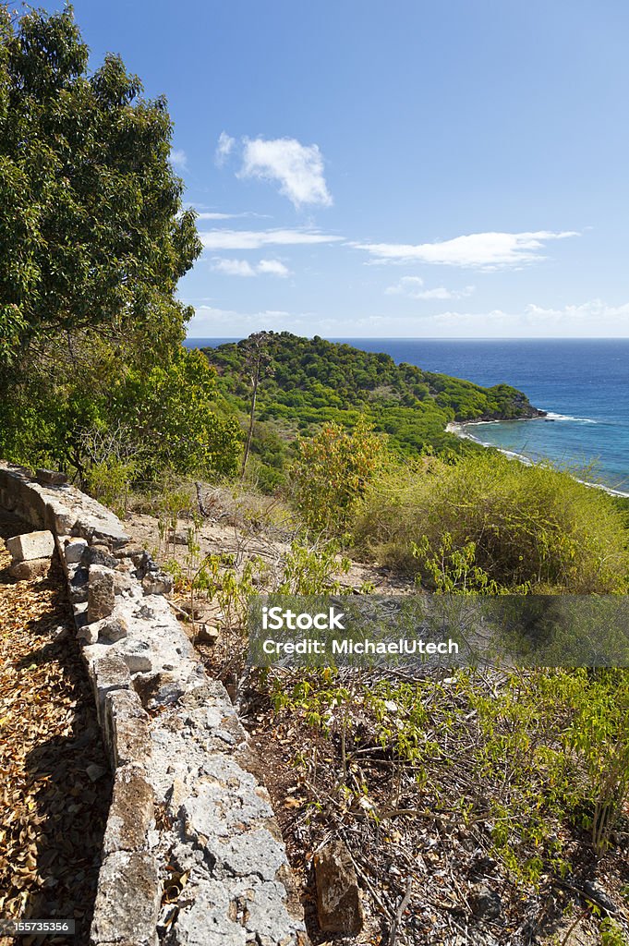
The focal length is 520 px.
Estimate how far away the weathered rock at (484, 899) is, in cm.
223.8
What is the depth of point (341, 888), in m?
1.938
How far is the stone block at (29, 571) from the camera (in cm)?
401.2
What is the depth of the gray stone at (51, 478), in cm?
601.6
